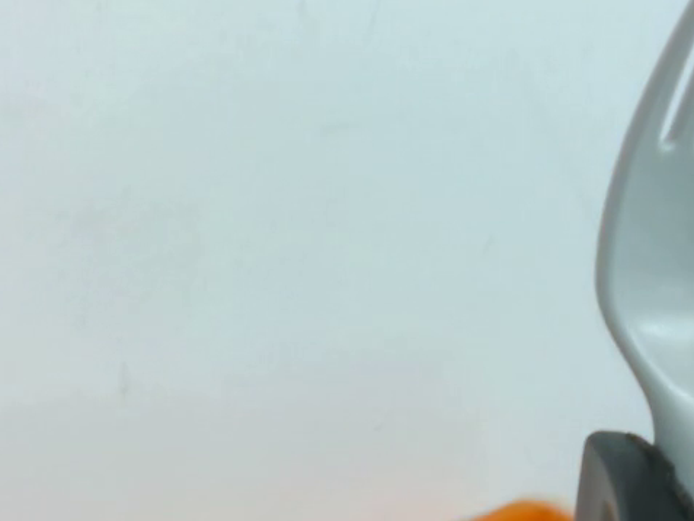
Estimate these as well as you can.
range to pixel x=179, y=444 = 9.7 inches
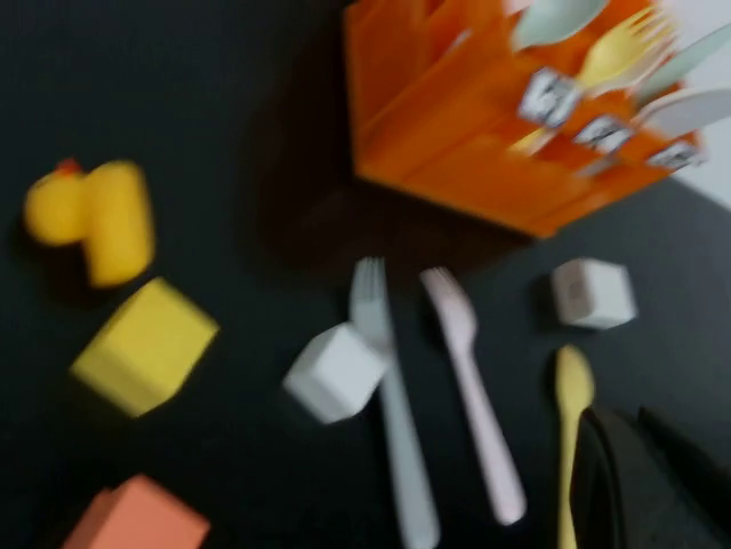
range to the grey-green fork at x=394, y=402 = 15.8 inches
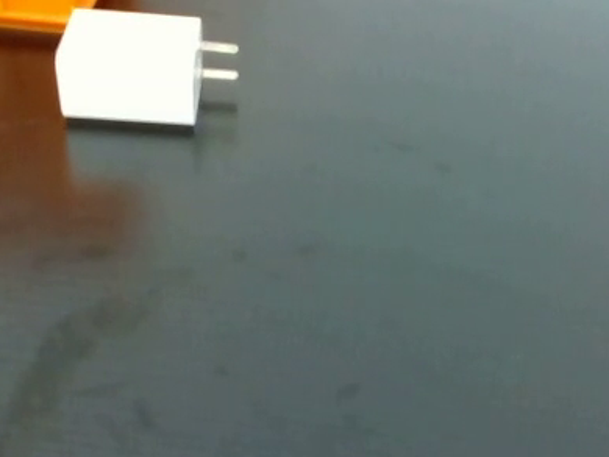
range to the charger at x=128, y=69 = 14.8 inches
